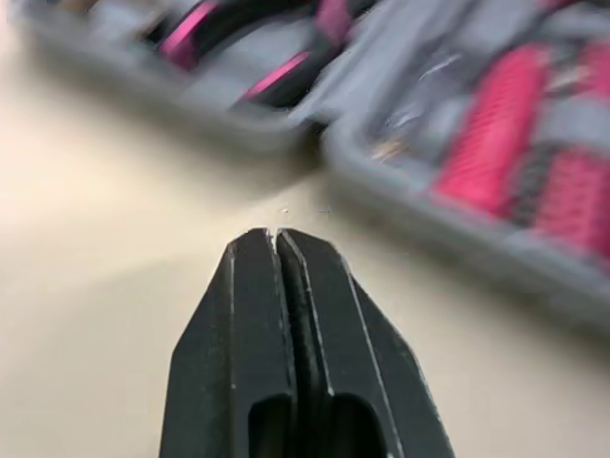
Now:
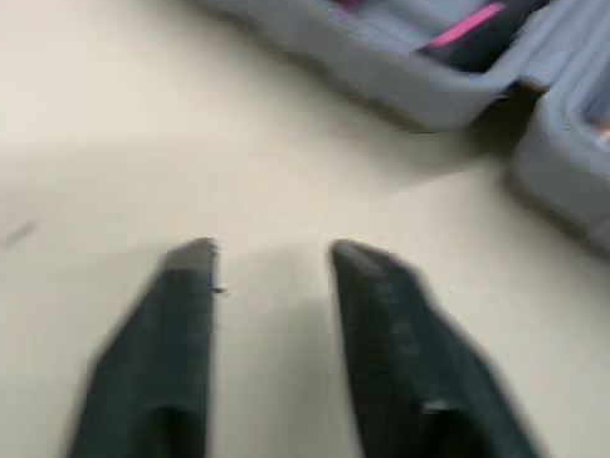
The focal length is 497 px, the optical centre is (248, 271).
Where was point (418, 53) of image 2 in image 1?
[238, 103]
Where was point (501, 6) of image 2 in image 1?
[300, 58]
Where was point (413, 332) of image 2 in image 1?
on the gripper
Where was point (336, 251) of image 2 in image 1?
on the gripper
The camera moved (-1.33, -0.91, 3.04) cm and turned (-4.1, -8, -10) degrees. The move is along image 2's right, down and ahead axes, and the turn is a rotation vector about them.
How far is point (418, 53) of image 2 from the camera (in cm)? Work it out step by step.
Match in image 1: (238, 103)
Lens distortion: small
With the camera's turn undone = (238, 103) rotated by (4.1, 8, 10) degrees = (342, 67)
Parallax in x = 342 − 418 = -76 px
Pixels from centre = 342 − 248 = 94 px
Depth = (focal length × move right − pixels from centre × move ahead) ÷ parallax = (497 × (-1.33) − 94 × 3.04) ÷ (-76) = (-661.01 − 285.76) ÷ (-76) = -946.77 ÷ (-76) = 12.5 cm
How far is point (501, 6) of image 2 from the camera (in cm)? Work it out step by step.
Match in image 1: (300, 58)
Lens distortion: small
With the camera's turn undone = (300, 58) rotated by (4.1, 8, 10) degrees = (417, 27)
Parallax in x = 417 − 501 = -84 px
Pixels from centre = 417 − 248 = 169 px
Depth = (focal length × move right − pixels from centre × move ahead) ÷ parallax = (497 × (-1.33) − 169 × 3.04) ÷ (-84) = (-661.01 − 513.76) ÷ (-84) = -1174.77 ÷ (-84) = 14.0 cm
